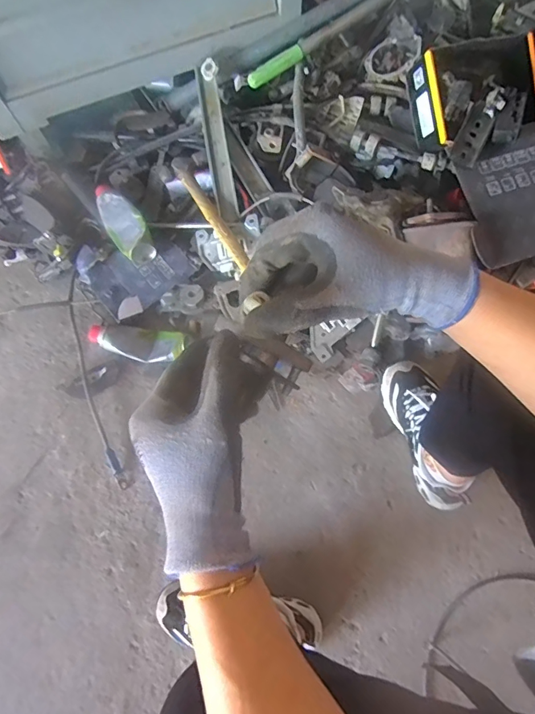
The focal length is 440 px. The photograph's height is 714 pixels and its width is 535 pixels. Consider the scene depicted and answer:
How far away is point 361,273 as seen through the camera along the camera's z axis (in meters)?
0.277

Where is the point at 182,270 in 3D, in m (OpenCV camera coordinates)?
(-0.168, -0.173, 0.881)

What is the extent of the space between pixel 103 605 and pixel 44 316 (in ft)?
1.856

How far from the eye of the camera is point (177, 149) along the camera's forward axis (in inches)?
38.30

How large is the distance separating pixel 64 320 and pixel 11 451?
0.904 ft

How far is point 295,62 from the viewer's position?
0.908m

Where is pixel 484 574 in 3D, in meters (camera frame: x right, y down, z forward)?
(0.373, 0.374, 0.762)

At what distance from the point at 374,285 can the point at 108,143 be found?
93.1 centimetres

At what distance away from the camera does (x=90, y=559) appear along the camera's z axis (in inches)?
30.60

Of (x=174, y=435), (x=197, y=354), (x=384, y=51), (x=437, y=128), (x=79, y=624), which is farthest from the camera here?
(x=384, y=51)

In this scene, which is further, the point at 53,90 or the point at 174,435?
the point at 53,90

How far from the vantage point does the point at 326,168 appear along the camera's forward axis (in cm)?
90.4

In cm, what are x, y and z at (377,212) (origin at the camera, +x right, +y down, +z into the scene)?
(19.8, -26.2, 80.1)

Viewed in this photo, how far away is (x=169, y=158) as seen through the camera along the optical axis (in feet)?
3.194

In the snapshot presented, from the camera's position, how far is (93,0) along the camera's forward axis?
76.9cm

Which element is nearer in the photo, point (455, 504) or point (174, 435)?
point (174, 435)

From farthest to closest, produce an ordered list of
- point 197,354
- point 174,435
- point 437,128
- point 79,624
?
point 437,128
point 79,624
point 197,354
point 174,435

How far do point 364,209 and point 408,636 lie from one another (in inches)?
28.84

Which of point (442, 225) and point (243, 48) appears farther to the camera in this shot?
point (243, 48)

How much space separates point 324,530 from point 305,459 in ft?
0.416

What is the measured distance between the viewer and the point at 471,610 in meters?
0.744

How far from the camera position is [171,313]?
90.3cm

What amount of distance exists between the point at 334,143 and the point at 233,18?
0.313m
